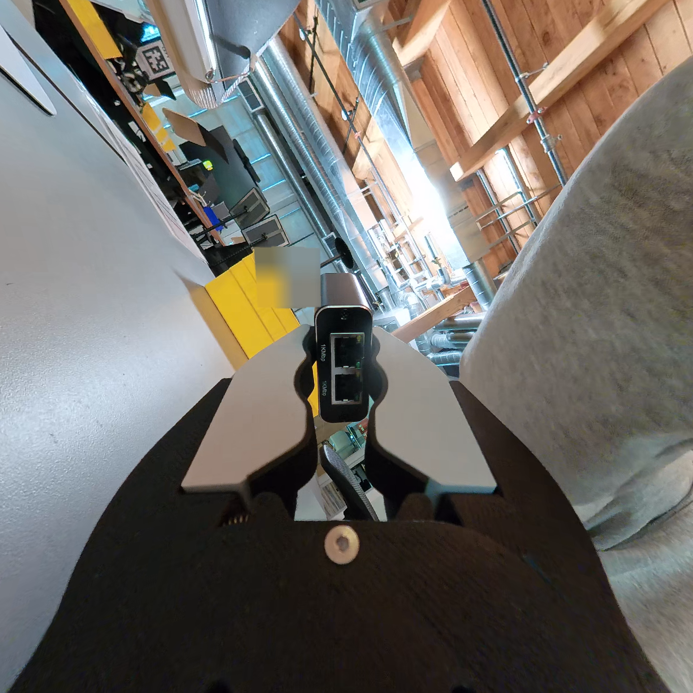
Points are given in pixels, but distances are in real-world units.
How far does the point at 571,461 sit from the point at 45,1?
299.8 cm

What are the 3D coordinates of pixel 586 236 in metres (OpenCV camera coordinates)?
(0.085, -0.039, 0.104)

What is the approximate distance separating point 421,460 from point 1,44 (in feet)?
1.402

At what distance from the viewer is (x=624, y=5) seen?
57.57 inches

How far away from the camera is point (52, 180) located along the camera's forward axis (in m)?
0.187

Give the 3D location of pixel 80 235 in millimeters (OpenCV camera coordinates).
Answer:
(-163, -68, 178)

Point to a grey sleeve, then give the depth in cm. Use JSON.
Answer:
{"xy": [600, 337], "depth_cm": 10.3}

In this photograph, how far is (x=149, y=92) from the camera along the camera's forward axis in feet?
13.365

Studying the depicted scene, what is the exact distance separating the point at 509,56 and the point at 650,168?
2.634 metres

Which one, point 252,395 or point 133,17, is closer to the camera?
point 252,395

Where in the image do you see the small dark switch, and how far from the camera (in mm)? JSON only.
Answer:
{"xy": [344, 361], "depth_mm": 114}

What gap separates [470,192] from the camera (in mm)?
3303

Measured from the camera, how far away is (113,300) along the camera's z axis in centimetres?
17.1

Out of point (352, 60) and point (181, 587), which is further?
point (352, 60)

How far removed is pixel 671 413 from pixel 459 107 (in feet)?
12.879

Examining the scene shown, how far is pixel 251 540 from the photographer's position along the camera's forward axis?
51mm

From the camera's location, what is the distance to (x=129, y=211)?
320mm

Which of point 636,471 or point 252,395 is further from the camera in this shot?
point 636,471

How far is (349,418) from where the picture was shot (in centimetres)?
12.1
